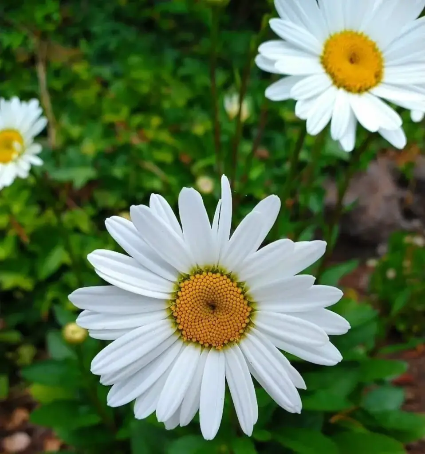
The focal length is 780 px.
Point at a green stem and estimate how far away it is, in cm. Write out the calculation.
Location: (242, 96)
Edges: (231, 189), (265, 14)
Apparent span = √((265 − 231)² + (189 − 14)²) = 178 px
Real span ≈ 7.7 cm
Distance = focal length × real span / apparent span = 780 × 7.7 / 178 = 33.7 cm
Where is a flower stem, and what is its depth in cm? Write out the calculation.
Location: (214, 86)
Edges: (212, 7), (219, 174)
Apparent span = √((219 − 212)² + (174 − 7)²) = 167 px
Real span ≈ 7.1 cm
Distance = focal length × real span / apparent span = 780 × 7.1 / 167 = 33.2 cm
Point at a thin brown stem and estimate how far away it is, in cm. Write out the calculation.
Location: (340, 202)
Edges: (317, 279), (370, 132)
Apparent span = √((370 − 317)² + (279 − 132)²) = 156 px
Real span ≈ 7.0 cm
Distance = focal length × real span / apparent span = 780 × 7.0 / 156 = 35.0 cm
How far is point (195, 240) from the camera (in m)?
0.255
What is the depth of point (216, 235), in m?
0.253
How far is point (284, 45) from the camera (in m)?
0.298
